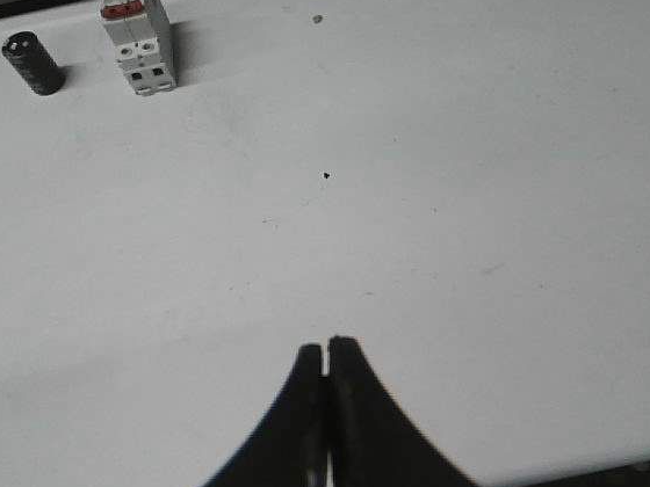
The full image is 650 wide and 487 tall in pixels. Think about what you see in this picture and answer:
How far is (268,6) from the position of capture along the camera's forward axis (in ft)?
1.723

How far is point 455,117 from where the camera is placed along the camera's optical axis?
0.445 m

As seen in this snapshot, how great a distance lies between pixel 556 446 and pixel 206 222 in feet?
0.894

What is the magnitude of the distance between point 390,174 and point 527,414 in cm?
18.8

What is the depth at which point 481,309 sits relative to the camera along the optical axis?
370 mm

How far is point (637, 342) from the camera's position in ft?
1.149

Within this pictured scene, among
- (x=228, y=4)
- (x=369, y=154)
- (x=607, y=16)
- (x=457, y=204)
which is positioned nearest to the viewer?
(x=457, y=204)

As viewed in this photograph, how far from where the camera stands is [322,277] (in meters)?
0.392

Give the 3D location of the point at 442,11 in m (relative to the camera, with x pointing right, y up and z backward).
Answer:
(0.103, 0.204, -0.500)

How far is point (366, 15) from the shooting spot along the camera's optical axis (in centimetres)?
50.7

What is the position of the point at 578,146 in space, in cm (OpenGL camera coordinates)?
(18.6, 7.1, -42.1)

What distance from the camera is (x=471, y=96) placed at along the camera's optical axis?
0.453 metres

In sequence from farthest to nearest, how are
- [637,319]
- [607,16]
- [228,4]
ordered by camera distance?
[228,4] → [607,16] → [637,319]

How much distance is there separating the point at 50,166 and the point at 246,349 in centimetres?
23.4

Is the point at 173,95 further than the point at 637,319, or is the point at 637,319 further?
the point at 173,95

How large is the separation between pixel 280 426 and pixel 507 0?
0.507 m

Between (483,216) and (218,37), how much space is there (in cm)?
28.8

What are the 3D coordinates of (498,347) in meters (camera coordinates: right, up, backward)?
(0.107, -0.064, -0.357)

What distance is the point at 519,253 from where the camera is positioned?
386 millimetres

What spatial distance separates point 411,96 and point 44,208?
0.301 meters

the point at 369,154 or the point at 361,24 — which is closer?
the point at 369,154

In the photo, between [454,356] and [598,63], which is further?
[598,63]

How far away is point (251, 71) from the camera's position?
0.490m
